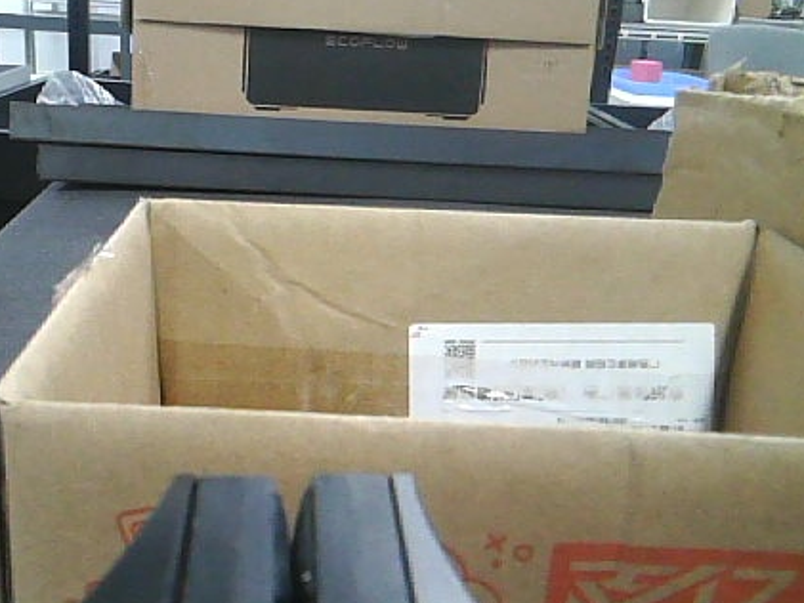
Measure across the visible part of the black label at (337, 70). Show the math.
Actual span ≈ 24.8 cm
Opposite edges: (245, 65), (481, 78)
Span in pixels = √((481 − 245)² + (78 − 65)²) = 236 px
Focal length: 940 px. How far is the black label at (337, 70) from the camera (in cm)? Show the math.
Distance = focal length × actual span ÷ span in pixels = 940 × 24.8 ÷ 236 = 98.8 cm
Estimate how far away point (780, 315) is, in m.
0.34
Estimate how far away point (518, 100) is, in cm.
99.0
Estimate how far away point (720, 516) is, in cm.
20.1
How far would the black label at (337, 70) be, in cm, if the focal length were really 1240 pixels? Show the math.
Distance = focal length × actual span ÷ span in pixels = 1240 × 24.8 ÷ 236 = 130.3 cm
